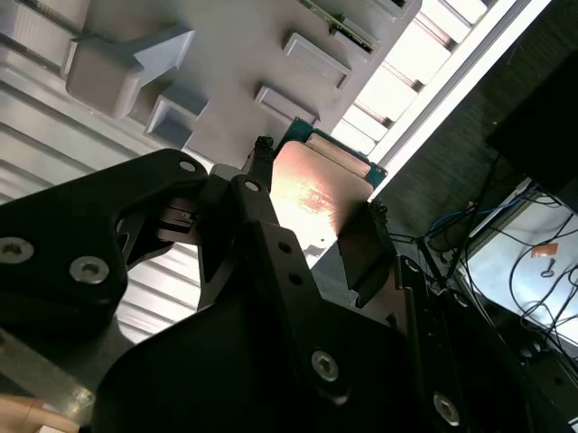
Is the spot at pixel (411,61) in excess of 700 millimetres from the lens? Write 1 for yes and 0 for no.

0

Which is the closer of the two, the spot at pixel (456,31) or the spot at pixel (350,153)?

The spot at pixel (350,153) is nearer.

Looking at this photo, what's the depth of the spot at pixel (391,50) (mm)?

Approximately 290 millimetres.

